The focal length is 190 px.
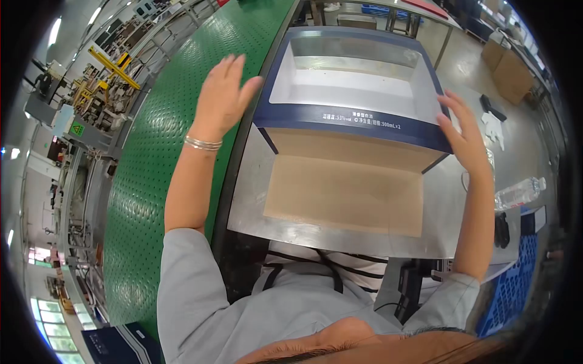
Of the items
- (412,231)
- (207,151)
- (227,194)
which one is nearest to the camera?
(207,151)

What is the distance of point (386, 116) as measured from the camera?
0.283 metres

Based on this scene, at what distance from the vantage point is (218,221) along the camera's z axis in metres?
0.460

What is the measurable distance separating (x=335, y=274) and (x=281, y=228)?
202 millimetres

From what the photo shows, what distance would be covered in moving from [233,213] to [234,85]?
0.315m

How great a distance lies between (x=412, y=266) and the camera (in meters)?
0.813

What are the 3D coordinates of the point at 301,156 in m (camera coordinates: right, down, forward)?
(0.034, -0.073, 0.458)

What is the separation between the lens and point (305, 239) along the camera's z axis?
16.21 inches

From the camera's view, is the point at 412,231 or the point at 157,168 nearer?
the point at 412,231

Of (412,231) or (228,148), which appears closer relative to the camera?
(412,231)

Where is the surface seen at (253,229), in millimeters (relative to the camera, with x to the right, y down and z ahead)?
(-83, 105, 439)

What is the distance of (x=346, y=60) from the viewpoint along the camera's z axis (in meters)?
0.540

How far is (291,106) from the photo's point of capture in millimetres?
321

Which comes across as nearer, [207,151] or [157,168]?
[207,151]

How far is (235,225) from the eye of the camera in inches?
17.79

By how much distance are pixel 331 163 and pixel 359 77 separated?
31.2 cm

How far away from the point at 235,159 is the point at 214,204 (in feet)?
0.449

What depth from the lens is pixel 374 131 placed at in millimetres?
291

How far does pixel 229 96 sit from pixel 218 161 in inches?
11.03

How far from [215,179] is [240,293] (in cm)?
37.0

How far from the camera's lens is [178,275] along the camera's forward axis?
0.227 metres

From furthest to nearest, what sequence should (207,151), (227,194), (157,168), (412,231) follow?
1. (157,168)
2. (227,194)
3. (412,231)
4. (207,151)

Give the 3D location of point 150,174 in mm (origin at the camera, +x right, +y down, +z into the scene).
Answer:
(-533, -43, 578)
